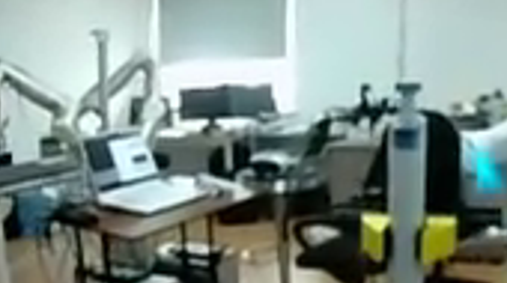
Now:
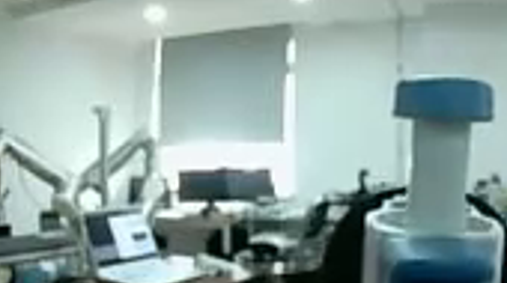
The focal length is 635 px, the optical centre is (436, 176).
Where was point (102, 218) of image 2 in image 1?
[103, 142]
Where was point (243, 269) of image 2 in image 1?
[244, 188]
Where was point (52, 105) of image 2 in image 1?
[50, 30]
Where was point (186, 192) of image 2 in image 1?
[187, 110]
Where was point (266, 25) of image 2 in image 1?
out of view
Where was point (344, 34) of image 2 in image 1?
out of view
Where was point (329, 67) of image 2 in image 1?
out of view
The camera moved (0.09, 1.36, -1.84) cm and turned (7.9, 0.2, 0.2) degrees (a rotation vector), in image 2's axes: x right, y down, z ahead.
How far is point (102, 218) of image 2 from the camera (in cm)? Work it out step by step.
In image 1: (103, 142)
Lens distortion: too large to triangulate
Estimated depth ≈ 212.5 cm
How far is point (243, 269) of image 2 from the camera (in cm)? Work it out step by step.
In image 1: (244, 188)
Lens distortion: too large to triangulate
Estimated depth ≈ 236.6 cm
